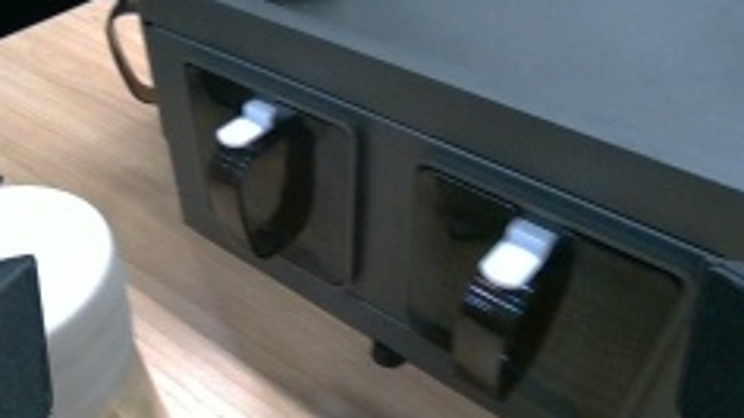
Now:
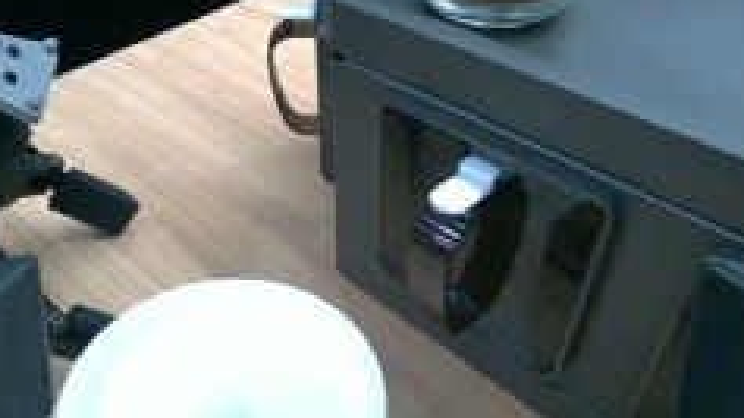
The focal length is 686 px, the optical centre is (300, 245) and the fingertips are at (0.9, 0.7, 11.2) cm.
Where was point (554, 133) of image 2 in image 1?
[309, 73]
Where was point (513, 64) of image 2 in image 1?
[277, 19]
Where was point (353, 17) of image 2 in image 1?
out of view
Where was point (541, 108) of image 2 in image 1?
[297, 53]
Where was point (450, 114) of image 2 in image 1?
[235, 65]
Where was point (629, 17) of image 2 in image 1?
out of view
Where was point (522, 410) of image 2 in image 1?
[335, 323]
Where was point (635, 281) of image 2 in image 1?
[385, 191]
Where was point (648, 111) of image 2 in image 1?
[376, 50]
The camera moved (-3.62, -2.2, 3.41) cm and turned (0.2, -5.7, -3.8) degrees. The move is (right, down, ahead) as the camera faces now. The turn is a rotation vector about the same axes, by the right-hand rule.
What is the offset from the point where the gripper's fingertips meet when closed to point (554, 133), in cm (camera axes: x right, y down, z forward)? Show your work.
Match in image 1: (309, 73)
Lens distortion: small
Corrected for the turn = (309, 73) rotated by (-0.2, 5.7, 3.8) degrees = (389, 78)
Parallax in x = 389 - 554 = -165 px
Pixels from centre = 389 - 300 = 89 px
Depth = (focal length * move right - pixels from centre * move ahead) / parallax = (686 * (-3.62) - 89 * 3.41) / (-165) = (-2483.32 - 303.49) / (-165) = -2786.81 / (-165) = 16.9 cm
Right of the camera = (x - centre x) * depth / focal length = (554 - 300) * 16.9 / 686 = 6.3 cm
Down from the camera = (y - centre y) * depth / focal length = (133 - 245) * 16.9 / 686 = -2.8 cm
Offset = (right, down, depth) - fingertips = (6.3, -2.8, 16.9) - (0.9, 0.7, 11.2) = (5.4, -3.5, 5.7) cm
Between the fingers? no
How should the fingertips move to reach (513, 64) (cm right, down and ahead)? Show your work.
Match in image 1: (277, 19)
Lens distortion: small
Corrected for the turn = (277, 19) rotated by (-0.2, 5.7, 3.8) degrees = (360, 22)
Parallax in x = 360 - 513 = -153 px
Pixels from centre = 360 - 300 = 60 px
Depth = (focal length * move right - pixels from centre * move ahead) / parallax = (686 * (-3.62) - 60 * 3.41) / (-153) = (-2483.32 - 204.6) / (-153) = -2687.92 / (-153) = 17.6 cm
Right of the camera = (x - centre x) * depth / focal length = (513 - 300) * 17.6 / 686 = 5.5 cm
Down from the camera = (y - centre y) * depth / focal length = (64 - 245) * 17.6 / 686 = -4.6 cm
Offset = (right, down, depth) - fingertips = (5.5, -4.6, 17.6) - (0.9, 0.7, 11.2) = (4.6, -5.3, 6.4) cm
Between the fingers? no
